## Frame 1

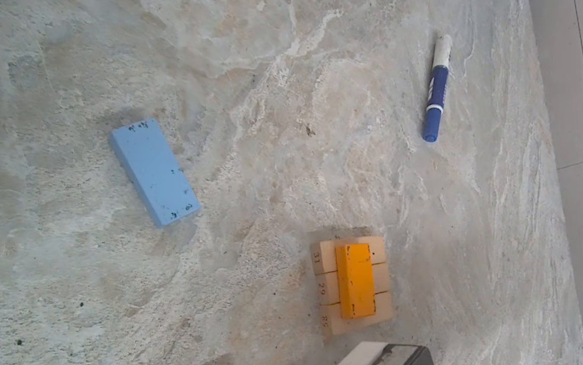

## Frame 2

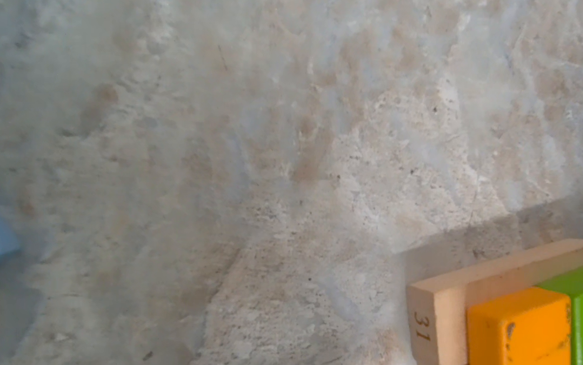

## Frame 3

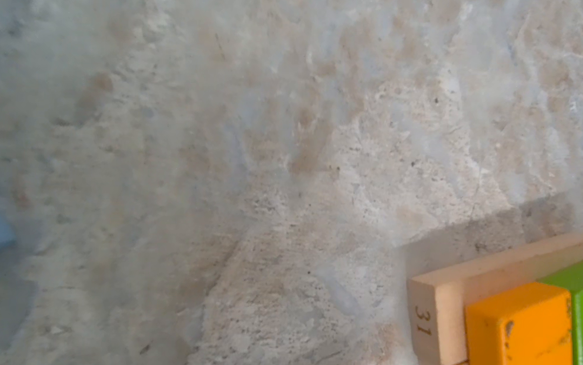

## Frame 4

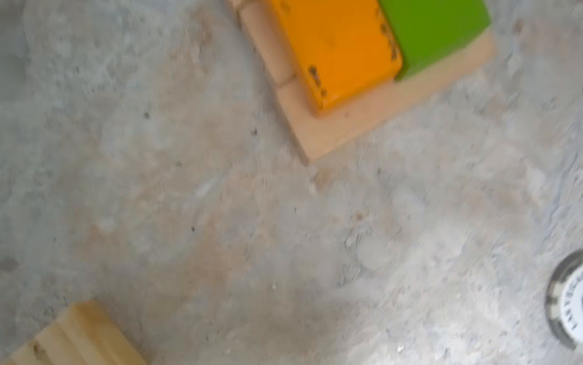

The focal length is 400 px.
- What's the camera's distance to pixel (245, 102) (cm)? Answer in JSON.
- {"estimate_cm": 15.1}
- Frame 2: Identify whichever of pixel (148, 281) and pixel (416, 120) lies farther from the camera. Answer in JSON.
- {"estimate": "pixel (416, 120)"}
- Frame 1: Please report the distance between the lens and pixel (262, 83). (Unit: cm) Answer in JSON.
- {"estimate_cm": 35.1}
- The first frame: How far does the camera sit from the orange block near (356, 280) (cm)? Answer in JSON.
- {"estimate_cm": 31.7}
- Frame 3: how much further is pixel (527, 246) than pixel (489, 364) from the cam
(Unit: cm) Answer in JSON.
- {"estimate_cm": 3.0}
